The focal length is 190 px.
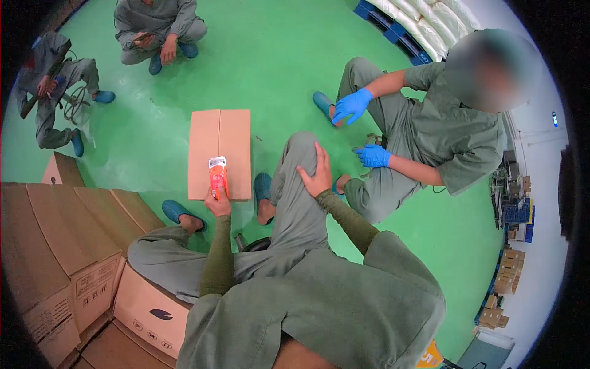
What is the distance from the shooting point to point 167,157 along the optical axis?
85.0cm

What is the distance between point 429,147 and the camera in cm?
55.0

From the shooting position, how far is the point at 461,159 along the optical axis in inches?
17.50

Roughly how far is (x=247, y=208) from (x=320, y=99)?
809 mm

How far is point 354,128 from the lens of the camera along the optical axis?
43.69 inches

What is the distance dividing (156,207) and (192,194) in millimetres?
379

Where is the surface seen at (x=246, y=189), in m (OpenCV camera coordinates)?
(-0.143, -0.011, 0.706)

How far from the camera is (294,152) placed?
593 millimetres

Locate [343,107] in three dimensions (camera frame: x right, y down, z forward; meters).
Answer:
(0.237, -0.336, 0.673)

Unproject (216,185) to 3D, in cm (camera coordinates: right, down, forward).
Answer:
(-21.6, -2.3, 57.3)

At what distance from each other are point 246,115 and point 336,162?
1.960ft

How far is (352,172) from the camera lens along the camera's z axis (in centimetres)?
107.5

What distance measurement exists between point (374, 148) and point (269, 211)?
55.6cm

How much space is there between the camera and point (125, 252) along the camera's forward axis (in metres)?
0.430

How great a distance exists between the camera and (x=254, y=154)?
100.3 centimetres

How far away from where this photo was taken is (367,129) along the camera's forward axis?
1146 millimetres

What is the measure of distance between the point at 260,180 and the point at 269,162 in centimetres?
10.9

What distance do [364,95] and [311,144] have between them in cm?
31.9
